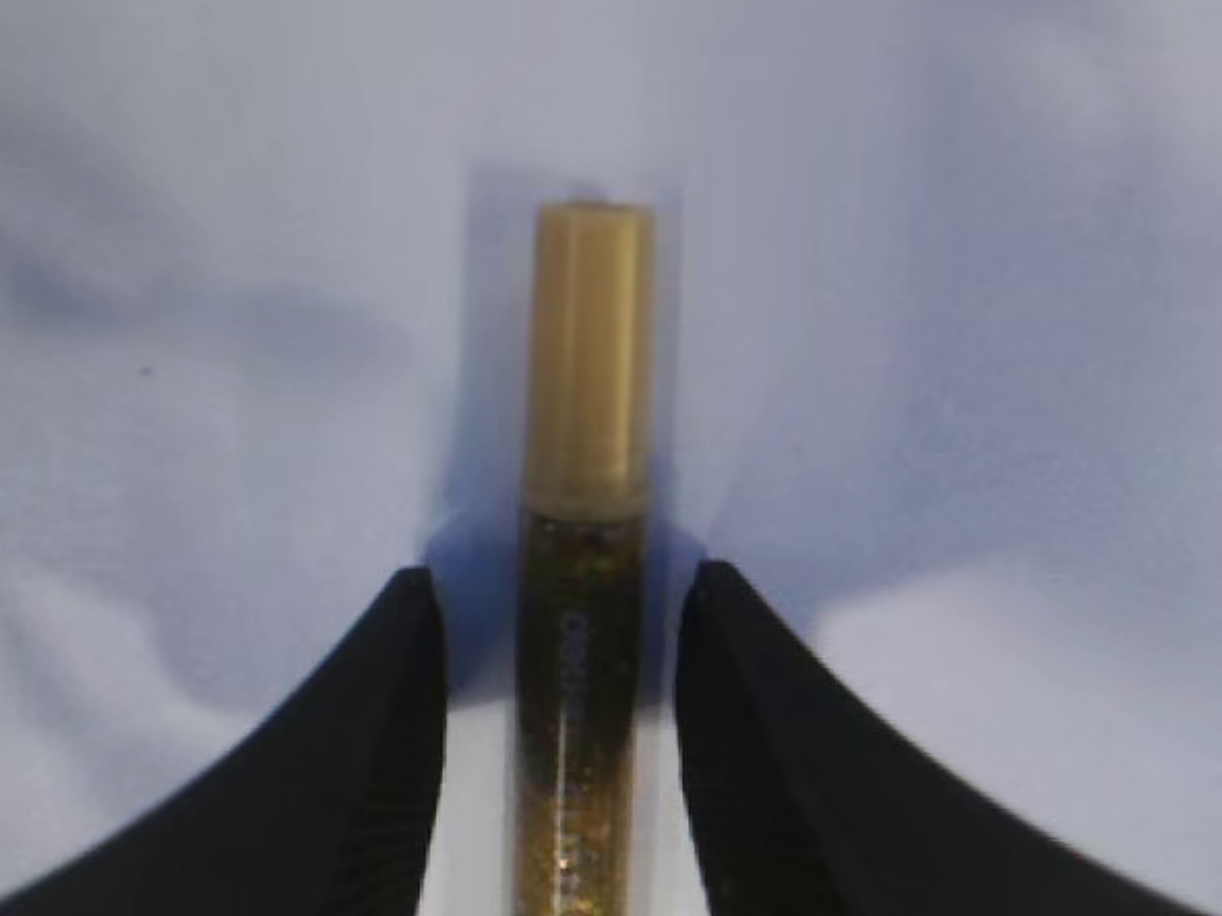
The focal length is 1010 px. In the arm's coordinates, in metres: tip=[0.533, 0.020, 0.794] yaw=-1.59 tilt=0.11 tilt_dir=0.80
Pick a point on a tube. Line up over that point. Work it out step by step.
Tube: at (582, 546)
Where the gripper would land: (555, 593)
Error right in the image ≈ 0.003 m
Error up in the image ≈ 0.012 m
Image right, in the arm's axes = (cos(yaw), sin(yaw)) = (cos(-1.59), sin(-1.59)) = (-0.019, -1.000)
Image up, in the arm's axes = (-sin(yaw), cos(yaw)) = (1.000, -0.019)
Move = error right * image right + error up * image up = 0.003 * (-0.019, -1.000) + 0.012 * (1.000, -0.019) = (0.012, -0.003) m
Target = tip + move = (0.533, 0.020) + (0.012, -0.003) = (0.545, 0.017) m
Distance to move = sqrt(0.012^2 + (-0.003)^2) = 0.012 m
Lined up before the move (within 0.02 m)? 0.012 < 0.02, so yes
